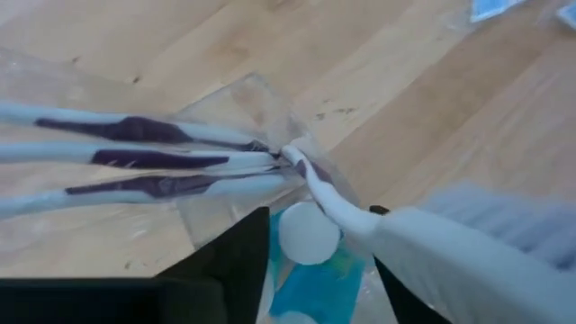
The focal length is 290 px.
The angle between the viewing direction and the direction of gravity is 10°.
